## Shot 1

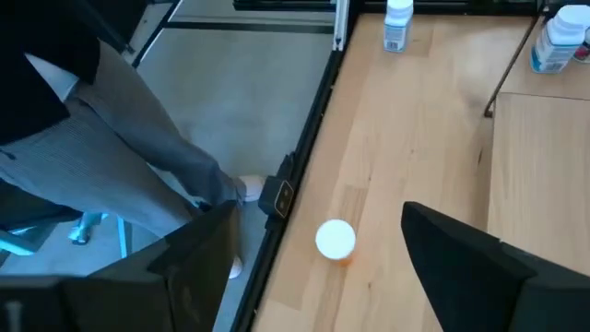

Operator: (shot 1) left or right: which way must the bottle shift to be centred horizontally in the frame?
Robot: left
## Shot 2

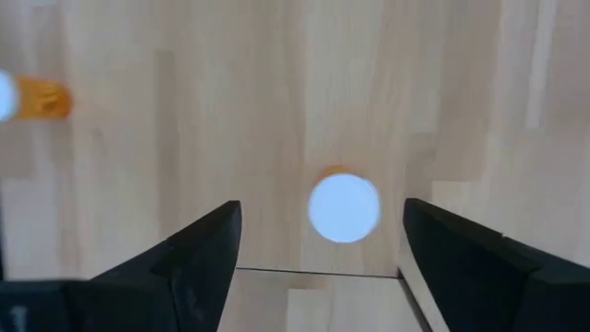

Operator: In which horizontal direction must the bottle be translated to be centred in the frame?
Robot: right
